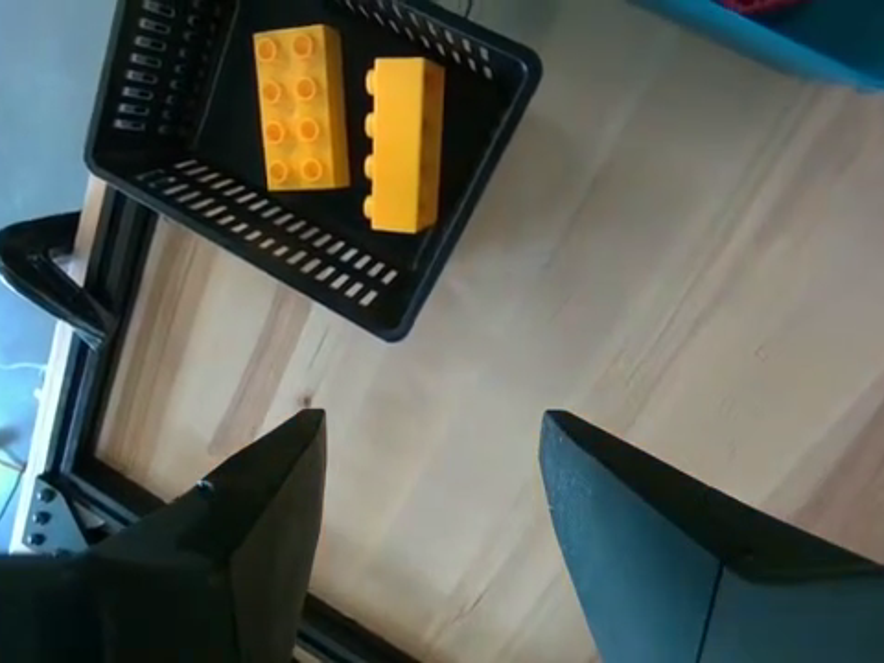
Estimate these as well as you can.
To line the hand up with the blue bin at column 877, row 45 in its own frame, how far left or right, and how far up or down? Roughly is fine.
right: 6 inches, up: 3 inches

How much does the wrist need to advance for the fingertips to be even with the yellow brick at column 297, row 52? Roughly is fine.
6 inches

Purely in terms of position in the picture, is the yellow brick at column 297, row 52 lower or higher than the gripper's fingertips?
higher

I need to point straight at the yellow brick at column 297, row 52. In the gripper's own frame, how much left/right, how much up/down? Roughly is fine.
left: 2 inches, up: 3 inches

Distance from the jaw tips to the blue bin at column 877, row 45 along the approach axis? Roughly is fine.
5 inches

